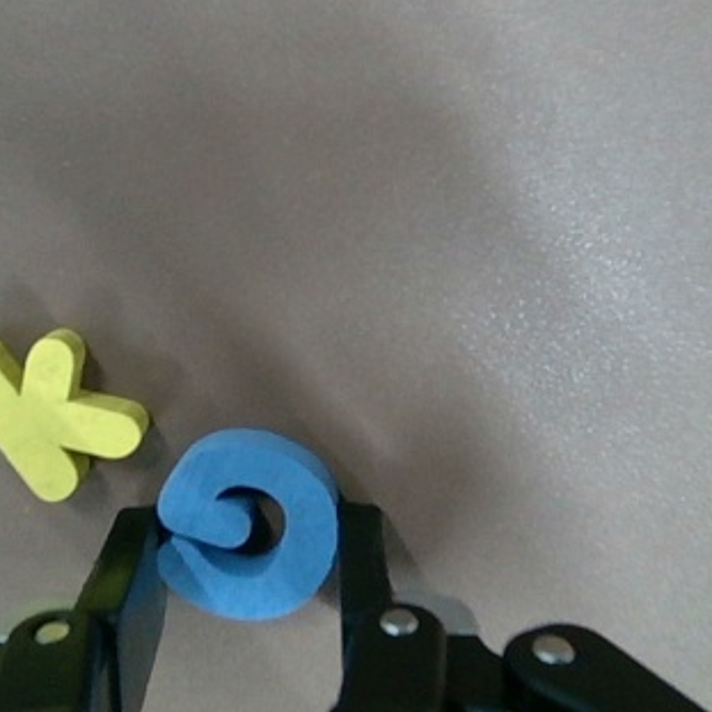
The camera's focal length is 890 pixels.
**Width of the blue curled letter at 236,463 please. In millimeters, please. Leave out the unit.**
29

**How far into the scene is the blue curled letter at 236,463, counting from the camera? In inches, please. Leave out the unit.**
5.6

